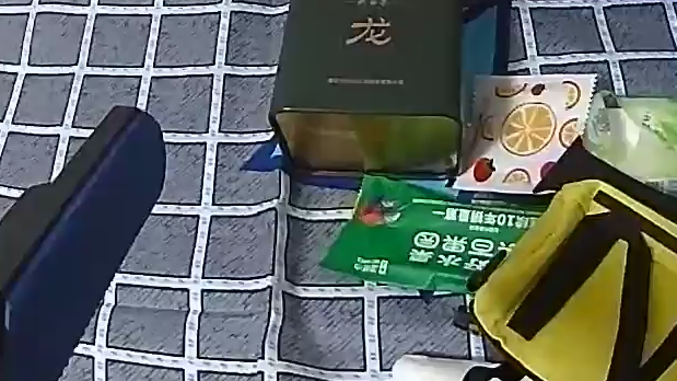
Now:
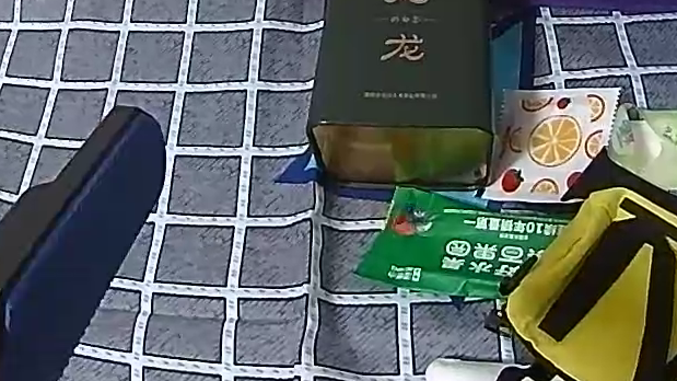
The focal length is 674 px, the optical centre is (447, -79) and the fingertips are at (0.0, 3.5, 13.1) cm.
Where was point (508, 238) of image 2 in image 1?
[478, 230]
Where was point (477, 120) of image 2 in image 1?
[446, 108]
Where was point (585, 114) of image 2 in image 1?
[560, 101]
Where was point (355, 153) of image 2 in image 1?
[322, 141]
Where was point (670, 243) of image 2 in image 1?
[646, 239]
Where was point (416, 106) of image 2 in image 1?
[383, 93]
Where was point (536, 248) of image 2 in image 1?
[507, 241]
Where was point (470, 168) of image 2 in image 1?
[441, 156]
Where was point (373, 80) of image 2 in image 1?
[338, 65]
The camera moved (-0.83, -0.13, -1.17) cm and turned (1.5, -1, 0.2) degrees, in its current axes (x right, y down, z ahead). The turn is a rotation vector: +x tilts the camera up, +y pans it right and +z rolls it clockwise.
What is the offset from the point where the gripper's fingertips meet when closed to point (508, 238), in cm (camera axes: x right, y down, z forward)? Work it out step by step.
Same point in image 1: (478, 230)
Lens distortion: too large to triangulate
Depth ≈ 27.3 cm
Right of the camera ≈ 2.7 cm
Down from the camera ≈ 13.9 cm
From the fingertips = (right, down, depth) − fingertips = (2.7, 13.9, 27.3) − (0.0, 3.5, 13.1) = (2.7, 10.4, 14.2) cm
Between the fingers? no
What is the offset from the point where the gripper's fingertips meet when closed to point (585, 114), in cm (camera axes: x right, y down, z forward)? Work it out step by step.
Same point in image 1: (560, 101)
Lens distortion: too large to triangulate
Depth ≈ 31.3 cm
Right of the camera ≈ 6.7 cm
Down from the camera ≈ 9.3 cm
From the fingertips = (right, down, depth) − fingertips = (6.7, 9.3, 31.3) − (0.0, 3.5, 13.1) = (6.7, 5.8, 18.2) cm
Between the fingers? no
